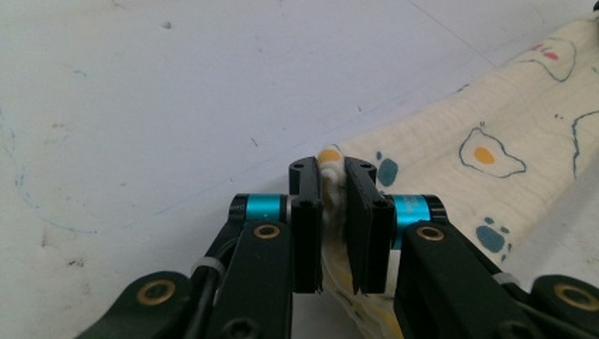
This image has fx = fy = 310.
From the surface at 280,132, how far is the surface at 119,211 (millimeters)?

79 millimeters

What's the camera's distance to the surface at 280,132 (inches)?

6.1 inches

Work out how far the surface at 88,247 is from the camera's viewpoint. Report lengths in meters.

0.111 meters

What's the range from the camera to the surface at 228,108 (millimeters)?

159 millimeters

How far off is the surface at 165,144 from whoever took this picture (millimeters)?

140 millimeters

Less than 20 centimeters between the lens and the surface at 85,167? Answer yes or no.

yes

